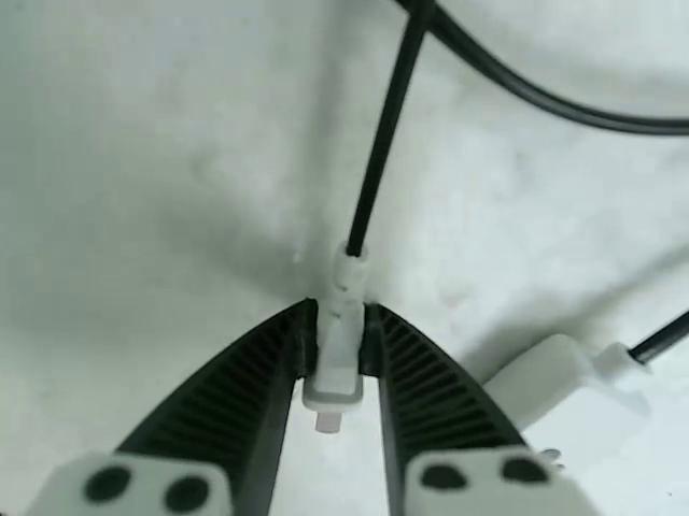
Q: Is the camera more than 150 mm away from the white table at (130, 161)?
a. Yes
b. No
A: b
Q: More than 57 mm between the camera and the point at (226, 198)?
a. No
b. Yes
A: b
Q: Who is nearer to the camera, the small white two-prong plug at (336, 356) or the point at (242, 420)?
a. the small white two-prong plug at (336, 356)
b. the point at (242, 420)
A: b
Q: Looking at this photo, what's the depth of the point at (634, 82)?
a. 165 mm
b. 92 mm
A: b
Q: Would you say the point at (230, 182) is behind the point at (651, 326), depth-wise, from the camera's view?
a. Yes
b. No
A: b
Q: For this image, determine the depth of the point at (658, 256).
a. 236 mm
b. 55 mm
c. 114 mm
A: c
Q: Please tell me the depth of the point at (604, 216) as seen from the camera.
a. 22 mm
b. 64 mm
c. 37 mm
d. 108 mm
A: d
